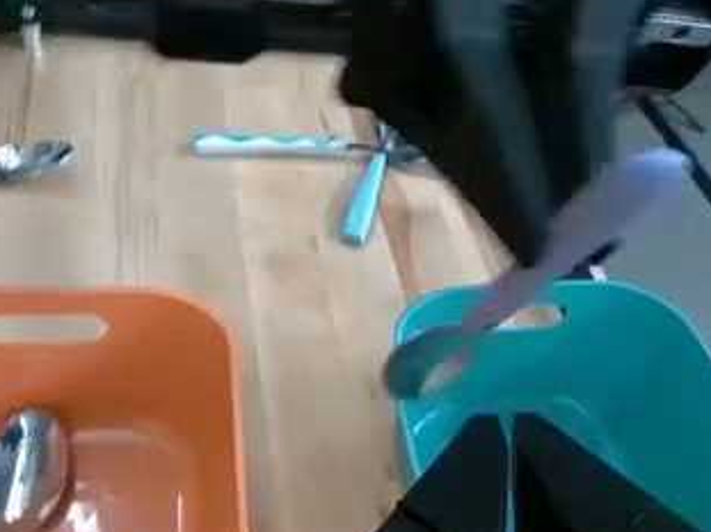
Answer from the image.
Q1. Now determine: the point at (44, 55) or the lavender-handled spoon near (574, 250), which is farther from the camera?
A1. the point at (44, 55)

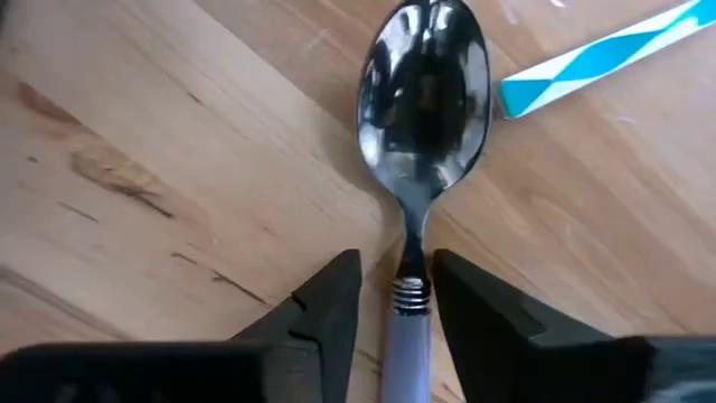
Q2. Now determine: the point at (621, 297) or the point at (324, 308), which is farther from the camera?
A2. the point at (621, 297)

